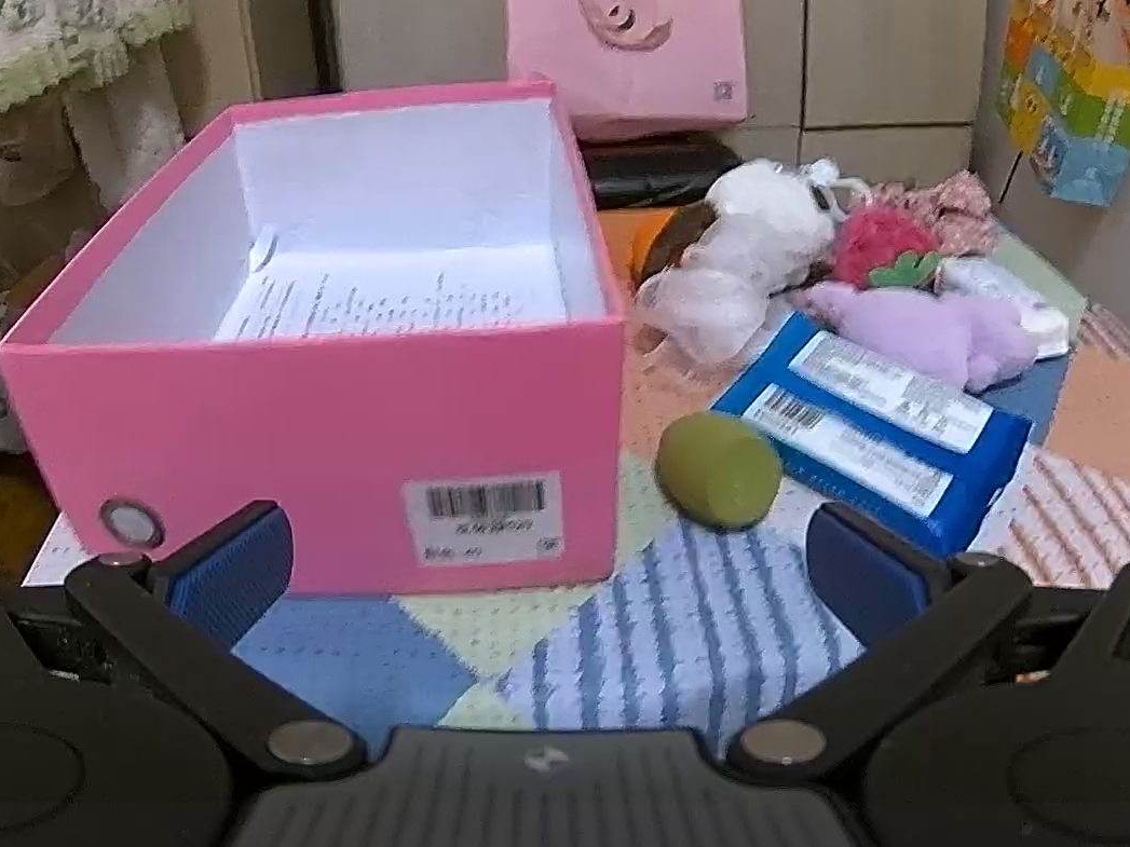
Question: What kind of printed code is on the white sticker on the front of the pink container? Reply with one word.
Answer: Barcode

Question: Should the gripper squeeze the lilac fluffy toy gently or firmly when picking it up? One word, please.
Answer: Gently

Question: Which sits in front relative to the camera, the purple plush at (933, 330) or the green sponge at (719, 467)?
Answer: green sponge

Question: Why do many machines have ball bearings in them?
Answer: Ball bearings reduce friction between moving parts so they can turn smoothly.

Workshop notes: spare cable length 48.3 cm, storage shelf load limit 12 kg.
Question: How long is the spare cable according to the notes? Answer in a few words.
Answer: 48.3 cm

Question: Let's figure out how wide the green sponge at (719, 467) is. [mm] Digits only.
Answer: 50

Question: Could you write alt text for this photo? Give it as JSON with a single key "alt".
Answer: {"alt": "A gripper faces a patchwork-patterned surface with an open pink box, a blue packet, a rounded green object and a pile of soft toys."}

